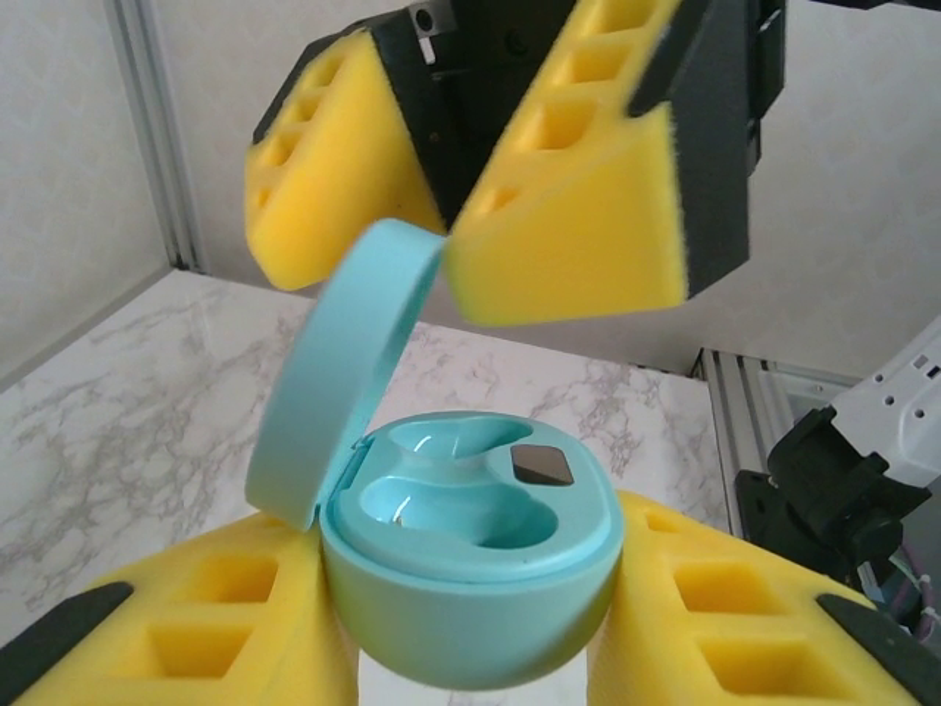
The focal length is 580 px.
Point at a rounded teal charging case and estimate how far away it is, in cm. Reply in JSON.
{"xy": [422, 594], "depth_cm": 6.2}
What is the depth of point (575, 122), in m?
0.09
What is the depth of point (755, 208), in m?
0.62
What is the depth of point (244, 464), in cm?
51.8
